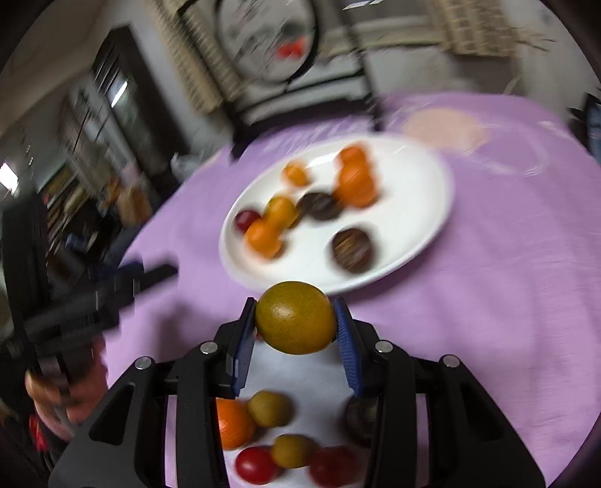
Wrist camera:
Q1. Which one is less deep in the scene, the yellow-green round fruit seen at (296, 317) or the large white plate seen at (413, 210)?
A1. yellow-green round fruit

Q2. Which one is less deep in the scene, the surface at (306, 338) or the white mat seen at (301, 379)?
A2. surface at (306, 338)

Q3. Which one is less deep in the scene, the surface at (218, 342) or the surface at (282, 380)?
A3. surface at (218, 342)

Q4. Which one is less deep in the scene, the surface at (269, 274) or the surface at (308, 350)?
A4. surface at (308, 350)

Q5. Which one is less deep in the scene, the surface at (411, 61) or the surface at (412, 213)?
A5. surface at (412, 213)

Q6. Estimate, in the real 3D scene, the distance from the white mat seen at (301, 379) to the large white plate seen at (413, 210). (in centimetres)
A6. 18.1

